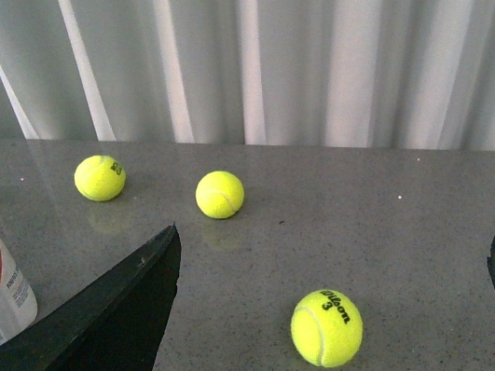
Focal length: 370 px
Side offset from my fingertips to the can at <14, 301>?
28.1cm left, roughly.

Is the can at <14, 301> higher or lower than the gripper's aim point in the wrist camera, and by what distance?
I'd say 22.9cm down.

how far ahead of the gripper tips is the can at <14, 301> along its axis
About 15.9cm along the axis.

